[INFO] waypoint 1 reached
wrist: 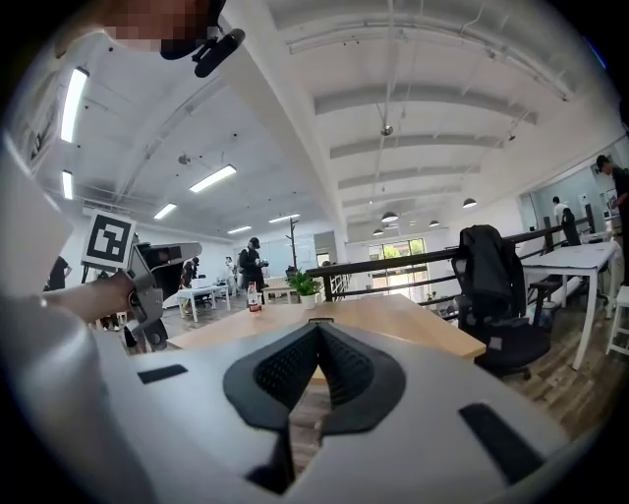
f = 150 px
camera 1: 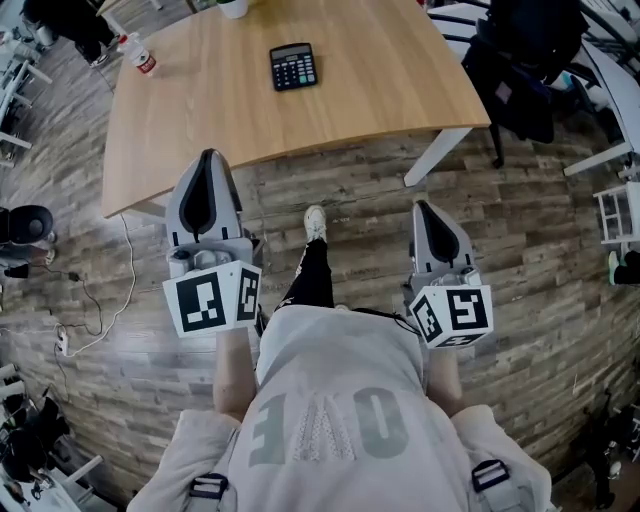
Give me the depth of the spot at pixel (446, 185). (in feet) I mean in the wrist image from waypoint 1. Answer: 15.9 ft
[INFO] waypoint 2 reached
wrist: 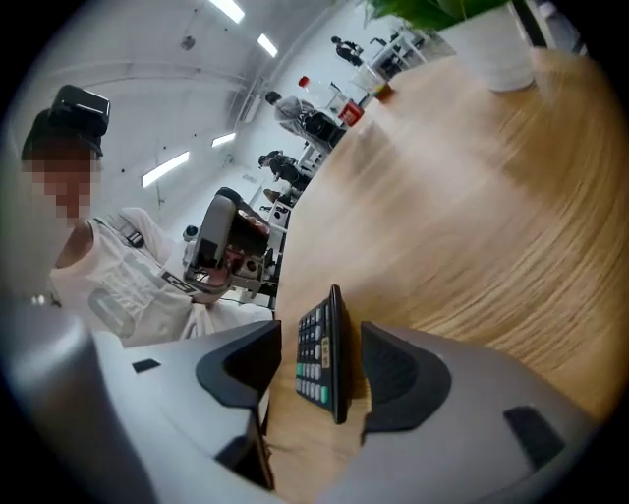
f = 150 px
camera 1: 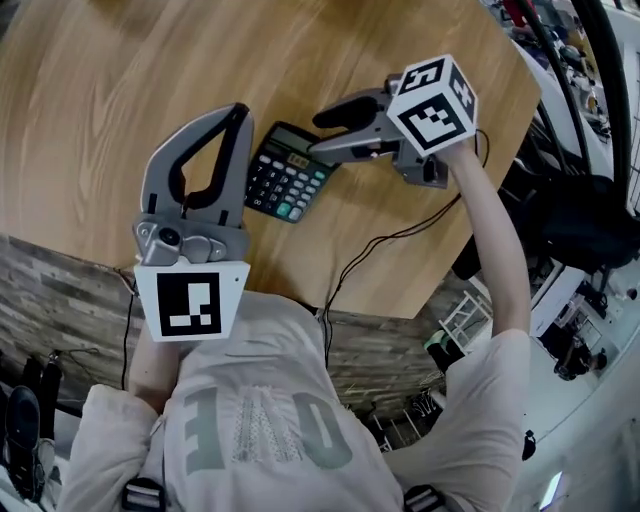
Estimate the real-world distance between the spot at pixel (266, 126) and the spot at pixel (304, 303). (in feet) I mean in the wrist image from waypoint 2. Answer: 20.1 ft
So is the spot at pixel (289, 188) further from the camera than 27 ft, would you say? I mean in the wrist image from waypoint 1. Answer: No
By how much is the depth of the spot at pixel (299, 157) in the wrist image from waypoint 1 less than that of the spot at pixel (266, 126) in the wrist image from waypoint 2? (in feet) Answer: 9.1 ft
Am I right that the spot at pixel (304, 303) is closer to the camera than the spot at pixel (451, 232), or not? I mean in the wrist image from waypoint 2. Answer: No
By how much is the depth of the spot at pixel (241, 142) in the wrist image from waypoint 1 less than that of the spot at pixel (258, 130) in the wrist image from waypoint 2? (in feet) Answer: 5.5 ft
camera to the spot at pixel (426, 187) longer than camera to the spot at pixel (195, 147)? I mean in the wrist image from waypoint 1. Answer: Yes
